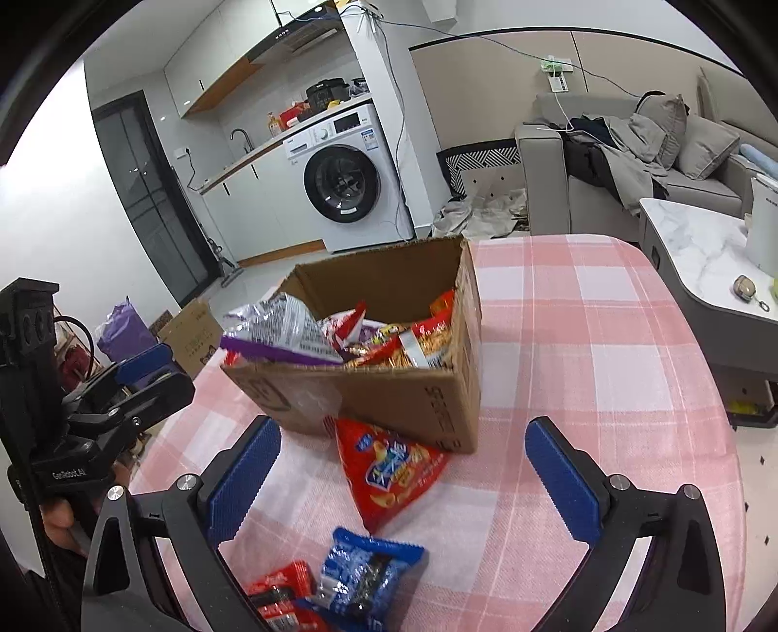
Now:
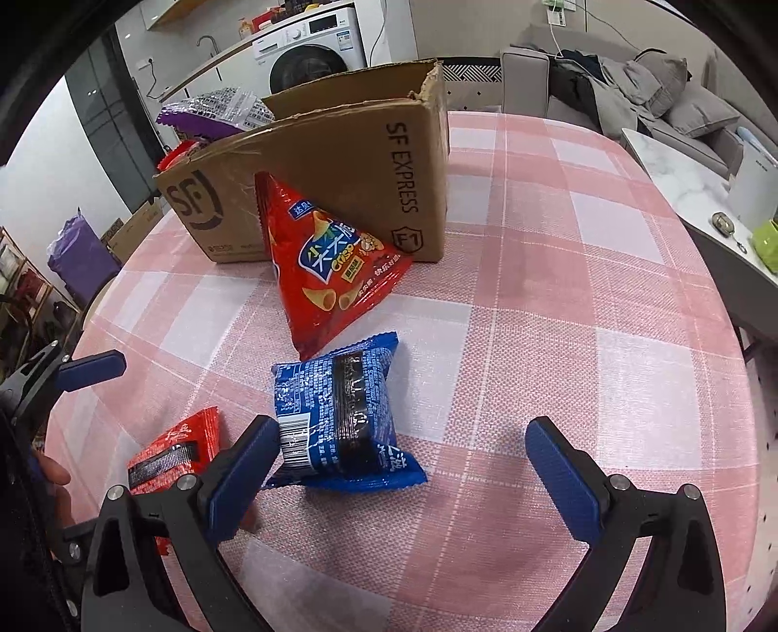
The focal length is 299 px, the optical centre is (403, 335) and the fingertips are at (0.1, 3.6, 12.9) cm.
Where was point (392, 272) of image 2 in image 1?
[436, 469]
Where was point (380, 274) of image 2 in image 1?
[427, 473]
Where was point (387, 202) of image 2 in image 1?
[430, 426]
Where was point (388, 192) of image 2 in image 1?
[430, 421]
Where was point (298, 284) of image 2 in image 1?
[365, 492]
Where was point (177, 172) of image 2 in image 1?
[244, 371]
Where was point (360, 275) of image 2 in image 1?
[412, 480]
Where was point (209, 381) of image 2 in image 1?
[293, 538]
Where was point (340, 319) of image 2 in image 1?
[397, 507]
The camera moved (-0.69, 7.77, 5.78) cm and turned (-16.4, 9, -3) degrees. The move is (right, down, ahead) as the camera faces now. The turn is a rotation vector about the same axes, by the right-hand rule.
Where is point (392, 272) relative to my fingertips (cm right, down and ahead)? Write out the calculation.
In image 1: (436, 469)
Lens distortion: too large to triangulate
Estimated depth ≈ 18.0 cm
Right of the camera = (x - centre x) × depth / focal length = (392 - 403) × 18.0 / 299 = -0.7 cm
Down from the camera = (y - centre y) × depth / focal length = (272 - 335) × 18.0 / 299 = -3.8 cm
From the fingertips = (right, down, depth) - fingertips = (-0.7, -3.8, 18.0) - (0.1, 3.6, 12.9) = (-0.8, -7.4, 5.1) cm
If I closed now, would that point be between the fingertips? no
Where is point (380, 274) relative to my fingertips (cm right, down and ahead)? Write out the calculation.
In image 1: (427, 473)
Lens distortion: too large to triangulate
Estimated depth ≈ 17.3 cm
Right of the camera = (x - centre x) × depth / focal length = (380 - 403) × 17.3 / 299 = -1.3 cm
Down from the camera = (y - centre y) × depth / focal length = (274 - 335) × 17.3 / 299 = -3.5 cm
From the fingertips = (right, down, depth) - fingertips = (-1.3, -3.5, 17.3) - (0.1, 3.6, 12.9) = (-1.4, -7.1, 4.4) cm
If I closed now, would that point be between the fingertips? no
